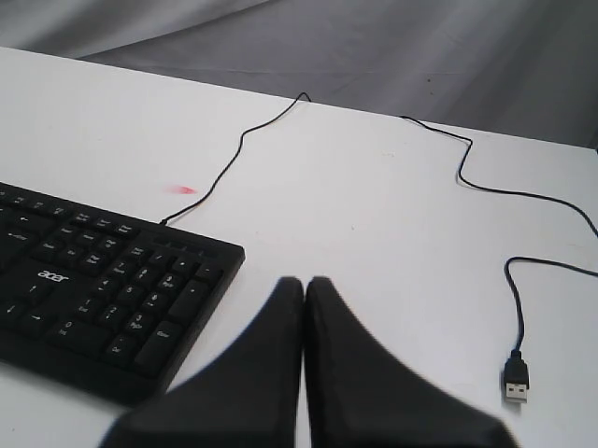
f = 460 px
If the hand keeps moving straight where it points, how far until the fingertips are level with the USB plug located at <516, 381>? A rough figure will do. Answer in a sentence. The remaining forward travel before the fingers are even with the USB plug located at <516, 381> is 147 mm.
If the end effector should aim straight at the USB plug located at <516, 381>, what in-plane move is needed? A rough figure will do. Answer in a sentence. The horizontal and vertical correction to target the USB plug located at <516, 381> is 145 mm to the right and 145 mm down.
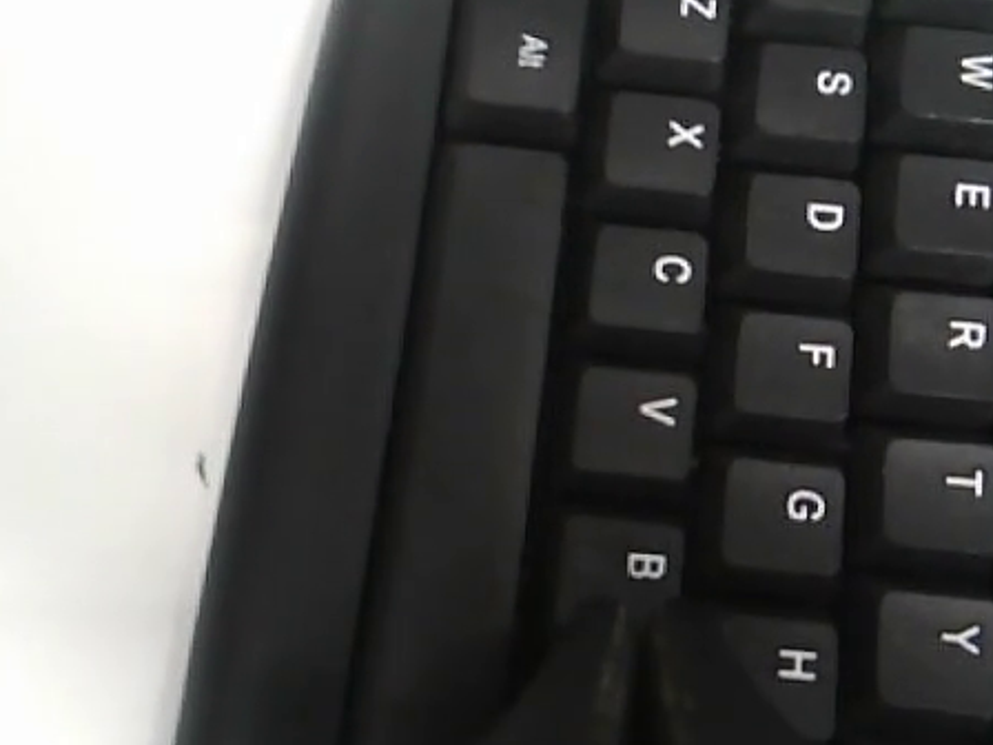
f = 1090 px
If the hand keeps moving straight where it points, how far until the fingertips are level with the keyboard located at <805, 233>? A rough figure will do. Answer in a sentence. The remaining forward travel before the fingers are even with the keyboard located at <805, 233> is 41 mm.
If the end effector should aim straight at the keyboard located at <805, 233>, what in-plane move is needed? A rough figure will do. Answer in a sentence. The horizontal and vertical correction to target the keyboard located at <805, 233> is 22 mm to the right and 48 mm up.
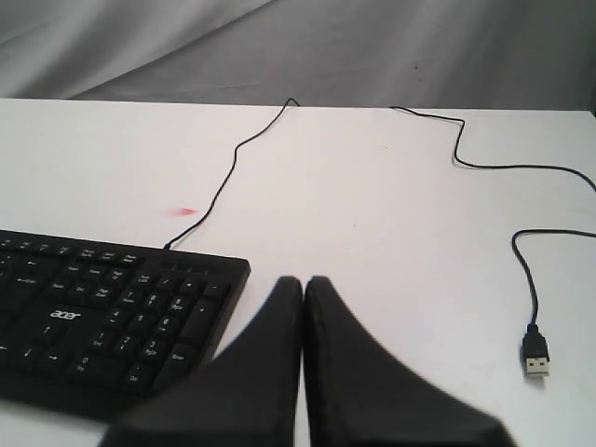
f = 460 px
If the hand keeps moving straight where it points, how far until the fingertips are level with the keyboard located at <103, 312>? A rough figure will do. Answer in a sentence. The remaining forward travel before the fingers are even with the keyboard located at <103, 312> is 181 mm.
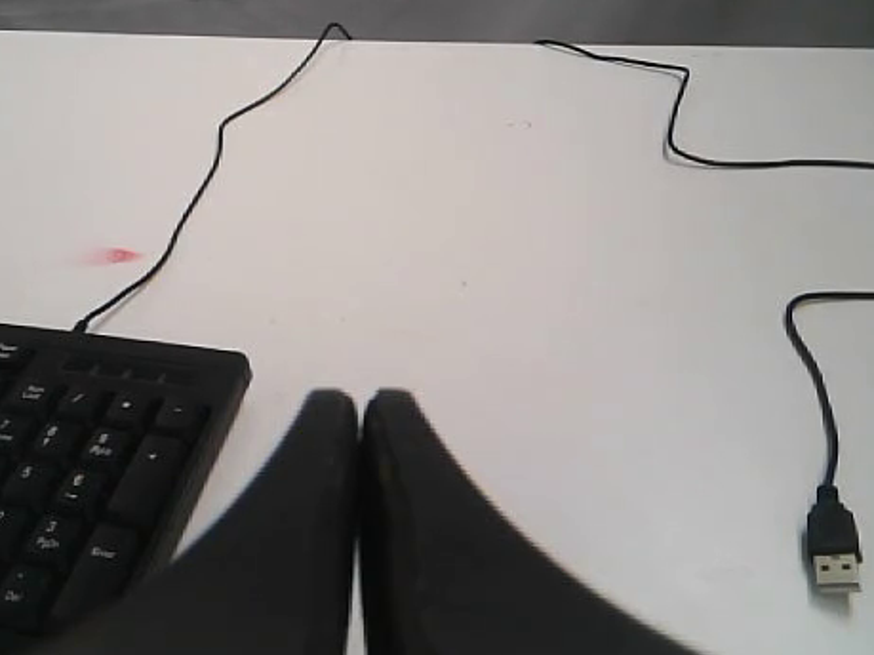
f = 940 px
If the hand keeps moving straight where it points, how far until the fingertips are level with the USB plug located at <834, 545>? A rough figure will do. Answer in a sentence. The remaining forward travel before the fingers are even with the USB plug located at <834, 545> is 151 mm.
